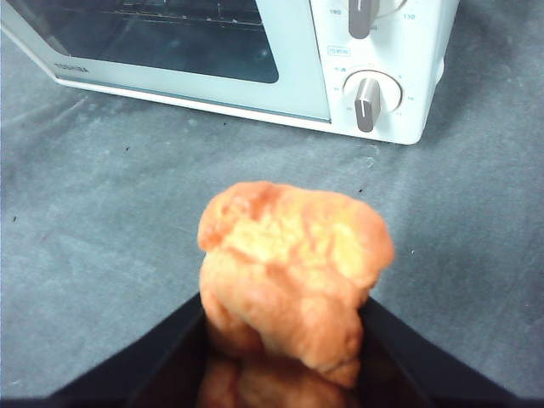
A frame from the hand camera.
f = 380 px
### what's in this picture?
a lumpy orange bread-like item held near the camera, with a white toaster oven behind it on a dark surface.

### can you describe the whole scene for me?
a lumpy, golden-orange item that looks like bread is up close at the bottom of the view, with dark gripper parts on either side of it. behind it, a white toaster oven with a dark glass window and control knobs sits on a dark grey-green surface.

### Out of the oven at (x=212, y=50) and the golden-orange bread at (x=293, y=264), which is closer in? Use a full sentence.
Looking at the oven at (x=212, y=50) and the golden-orange bread at (x=293, y=264), what sits nearer the lens is the golden-orange bread.

### Can you tell me whether the surface at (x=278, y=325) or the surface at (x=65, y=358) is closer to the camera? Use a full sentence.
Comparing the surface at (x=278, y=325) with the surface at (x=65, y=358), the nearer to the camera is the surface at (x=278, y=325).

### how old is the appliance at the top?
i can't tell how old it is from a photo.

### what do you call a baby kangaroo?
a baby kangaroo is called a joey.

### The surface at (x=109, y=85) or the surface at (x=282, y=116), which one's closer? Use a full sentence.
Depth-wise, of the surface at (x=282, y=116) and the surface at (x=109, y=85), the nearer is the surface at (x=282, y=116).

